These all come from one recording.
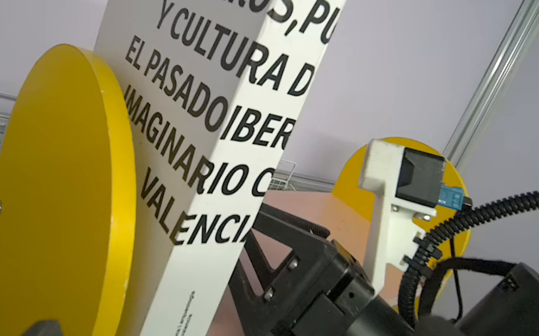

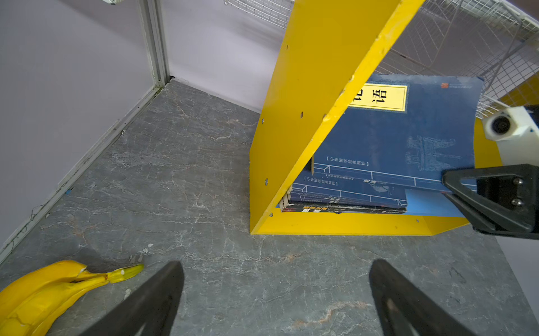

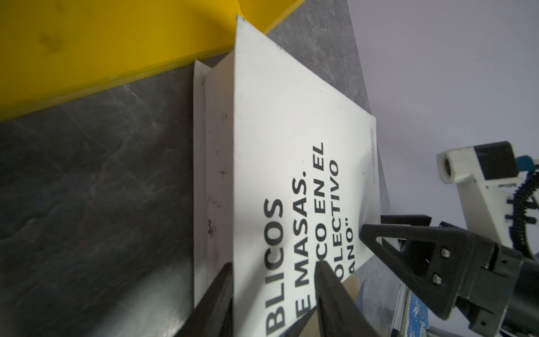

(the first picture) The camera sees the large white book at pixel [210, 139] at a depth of 14.9 cm.
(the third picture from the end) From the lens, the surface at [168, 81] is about 17.2 cm away.
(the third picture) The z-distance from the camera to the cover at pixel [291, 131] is 12.4 cm.
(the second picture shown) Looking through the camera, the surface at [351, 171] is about 22.1 cm away.
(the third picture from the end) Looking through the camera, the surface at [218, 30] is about 15.1 cm away.
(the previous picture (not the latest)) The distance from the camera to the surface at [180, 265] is 9.8 cm.
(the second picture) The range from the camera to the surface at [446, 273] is 47.5 cm.
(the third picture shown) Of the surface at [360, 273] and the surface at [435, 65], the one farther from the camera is the surface at [435, 65].
